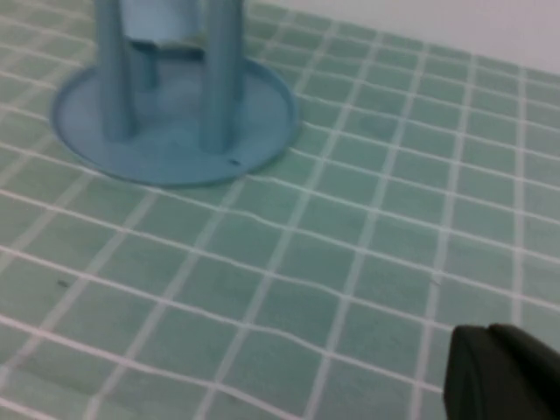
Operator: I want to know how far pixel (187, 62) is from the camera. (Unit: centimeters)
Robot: 46.9
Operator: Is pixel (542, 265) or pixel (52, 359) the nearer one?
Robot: pixel (52, 359)
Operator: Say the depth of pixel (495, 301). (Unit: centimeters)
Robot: 32.6
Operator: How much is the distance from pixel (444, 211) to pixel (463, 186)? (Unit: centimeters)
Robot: 3.2
